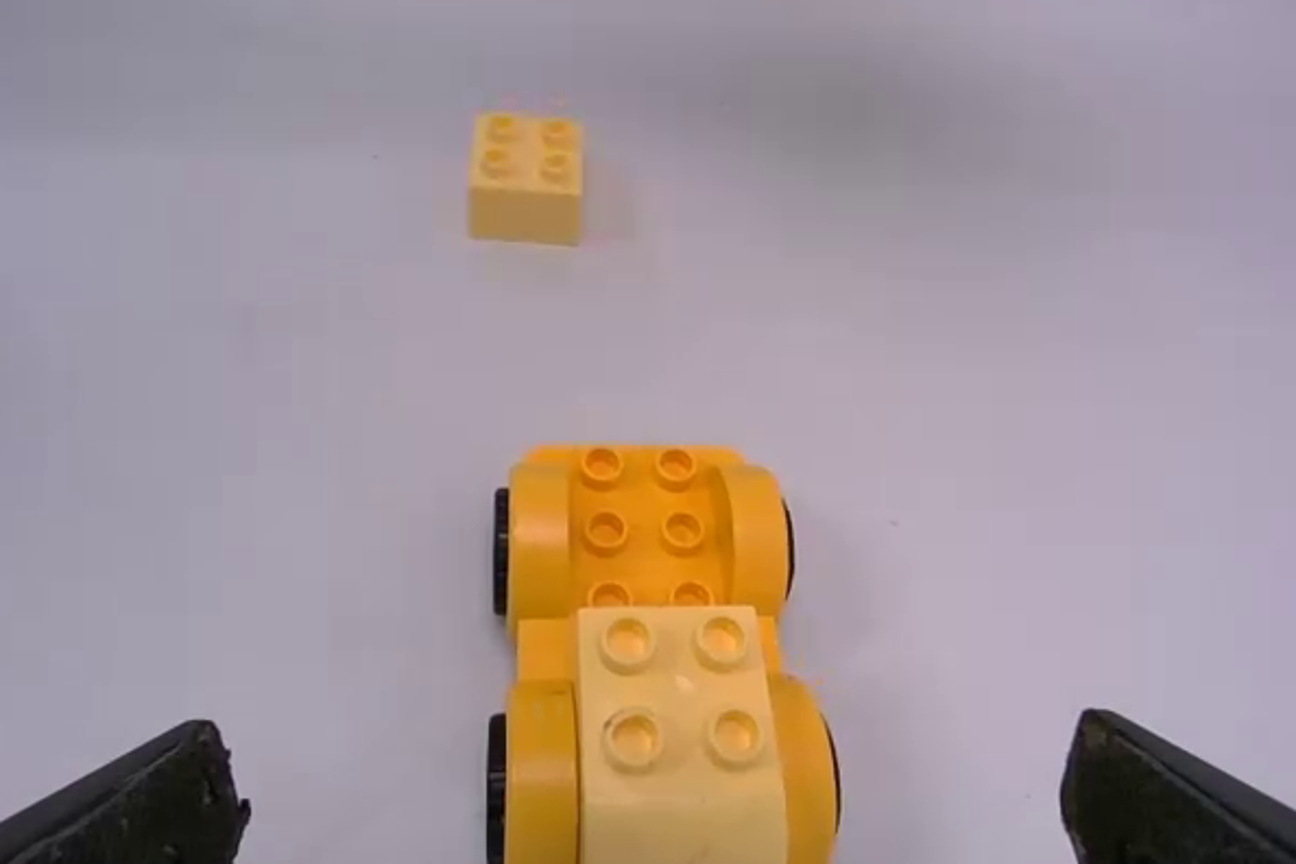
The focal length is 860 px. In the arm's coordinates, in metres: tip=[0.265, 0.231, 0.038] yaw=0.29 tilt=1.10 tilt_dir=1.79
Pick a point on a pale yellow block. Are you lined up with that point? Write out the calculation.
Pale yellow block: at (681, 793)
Spot straight below the gripper: (610, 851)
Offset right in the picture ≈ 0.010 m
Offset up in the picture ≈ 0.009 m
Picture right, in the arm's axes = (cos(yaw), sin(yaw)) = (cos(0.29), sin(0.29)) = (0.958, 0.286)
Picture up, in the arm's axes = (-sin(yaw), cos(yaw)) = (-0.286, 0.958)
Move = offset right * picture right + offset up * picture up = 0.010 * (0.958, 0.286) + 0.009 * (-0.286, 0.958) = (0.007, 0.011) m
Target = tip + move = (0.265, 0.231) + (0.007, 0.011) = (0.272, 0.242) m
Distance to move = sqrt(0.007^2 + 0.011^2) = 0.013 m
Lined up (within 0.02 m)? 0.013 < 0.02, so yes
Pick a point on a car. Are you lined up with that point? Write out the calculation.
Car: at (644, 531)
Spot straight below the gripper: (610, 851)
Offset right in the picture ≈ 0.007 m
Offset up in the picture ≈ 0.066 m
Picture right, in the arm's axes = (cos(yaw), sin(yaw)) = (cos(0.29), sin(0.29)) = (0.958, 0.286)
Picture up, in the arm's axes = (-sin(yaw), cos(yaw)) = (-0.286, 0.958)
Move = offset right * picture right + offset up * picture up = 0.007 * (0.958, 0.286) + 0.066 * (-0.286, 0.958) = (-0.012, 0.065) m
Target = tip + move = (0.265, 0.231) + (-0.012, 0.065) = (0.253, 0.296) m
Distance to move = sqrt((-0.012)^2 + 0.065^2) = 0.066 m
Lined up (within 0.02 m)? 0.066 >= 0.02, so no
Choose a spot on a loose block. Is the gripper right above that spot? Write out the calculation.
Loose block: at (524, 182)
Spot straight below the gripper: (610, 851)
Offset right in the picture ≈ -0.027 m
Offset up in the picture ≈ 0.177 m
Picture right, in the arm's axes = (cos(yaw), sin(yaw)) = (cos(0.29), sin(0.29)) = (0.958, 0.286)
Picture up, in the arm's axes = (-sin(yaw), cos(yaw)) = (-0.286, 0.958)
Move = offset right * picture right + offset up * picture up = -0.027 * (0.958, 0.286) + 0.177 * (-0.286, 0.958) = (-0.076, 0.162) m
Target = tip + move = (0.265, 0.231) + (-0.076, 0.162) = (0.189, 0.393) m
Distance to move = sqrt((-0.076)^2 + 0.162^2) = 0.179 m
Lined up (within 0.02 m)? 0.179 >= 0.02, so no
